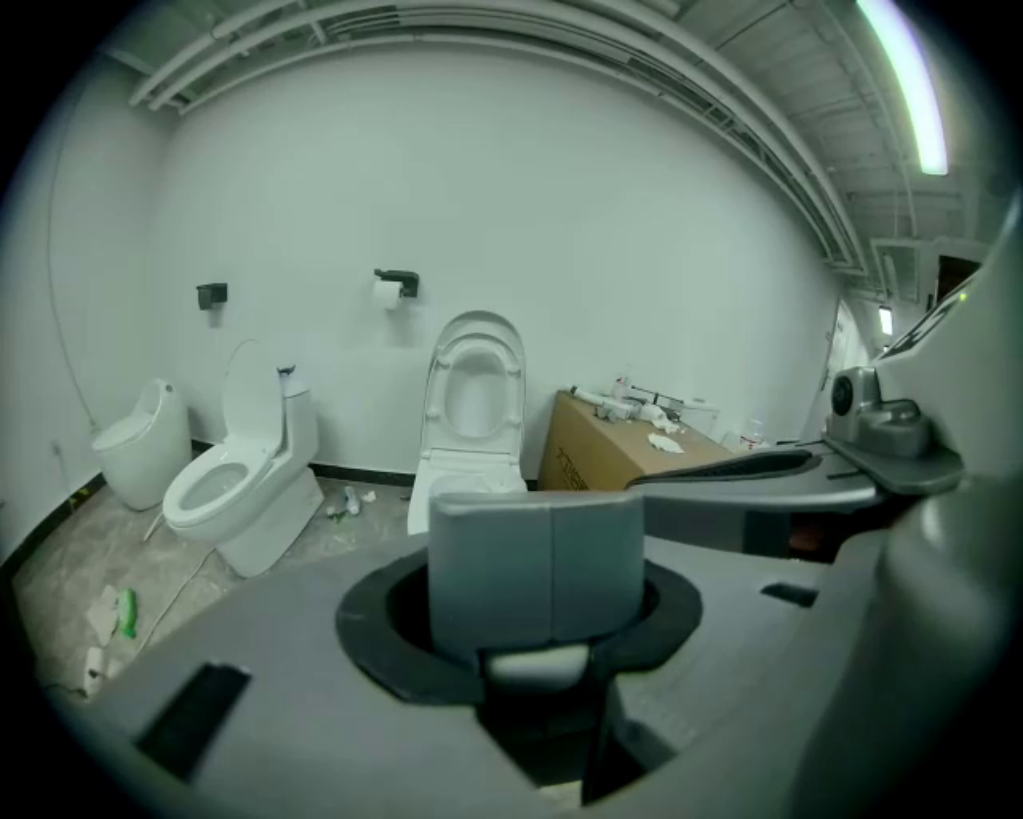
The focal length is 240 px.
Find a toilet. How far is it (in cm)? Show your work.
Location: (473, 399)
Edges: (422, 423), (523, 423)
Span in the image = 523 - 422 = 101 px
Real span ≈ 37.3 cm
Depth = focal length · real span / span in the image = 240 · 37.3 / 101 = 88.6 cm
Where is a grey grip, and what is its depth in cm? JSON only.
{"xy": [545, 568], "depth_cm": 6.1}
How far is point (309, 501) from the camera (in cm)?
94.0
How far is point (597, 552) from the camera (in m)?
0.06
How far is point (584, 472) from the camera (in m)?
0.86
